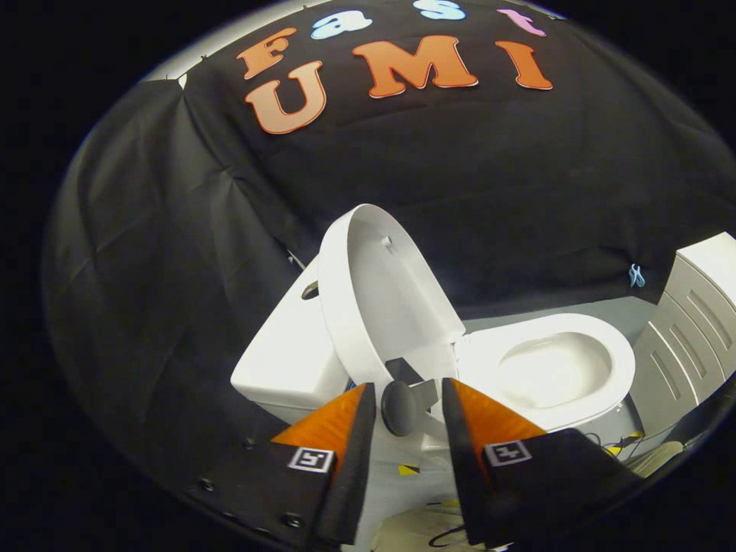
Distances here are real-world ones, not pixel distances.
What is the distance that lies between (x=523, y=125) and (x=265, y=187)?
3.508 ft

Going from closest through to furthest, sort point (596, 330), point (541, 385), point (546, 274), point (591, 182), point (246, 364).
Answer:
point (246, 364) → point (596, 330) → point (541, 385) → point (591, 182) → point (546, 274)

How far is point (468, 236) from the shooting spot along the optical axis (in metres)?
0.95

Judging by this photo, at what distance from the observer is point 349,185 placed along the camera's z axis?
92.1cm

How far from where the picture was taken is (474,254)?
0.99m

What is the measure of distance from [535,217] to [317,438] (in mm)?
1062

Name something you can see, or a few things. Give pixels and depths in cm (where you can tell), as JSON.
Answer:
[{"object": "dark knob", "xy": [400, 408]}, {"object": "tank", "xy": [282, 360], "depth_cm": 25.7}, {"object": "seat", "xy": [560, 368], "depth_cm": 49.0}, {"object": "toilet lid", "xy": [386, 295]}]

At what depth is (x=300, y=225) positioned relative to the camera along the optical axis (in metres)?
1.10

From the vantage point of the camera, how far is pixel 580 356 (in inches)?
17.51

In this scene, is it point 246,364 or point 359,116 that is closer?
point 246,364

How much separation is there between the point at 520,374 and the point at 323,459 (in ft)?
2.20

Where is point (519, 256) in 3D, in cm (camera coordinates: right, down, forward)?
(64.8, -10.5, 94.4)

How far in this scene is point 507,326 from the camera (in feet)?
1.75

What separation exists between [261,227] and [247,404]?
84.6 cm

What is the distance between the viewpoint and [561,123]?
54.8cm

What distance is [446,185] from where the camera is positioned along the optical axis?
2.742 ft

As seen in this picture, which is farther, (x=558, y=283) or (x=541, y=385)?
(x=558, y=283)

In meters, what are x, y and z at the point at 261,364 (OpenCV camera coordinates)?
(-0.131, 0.118, 0.266)
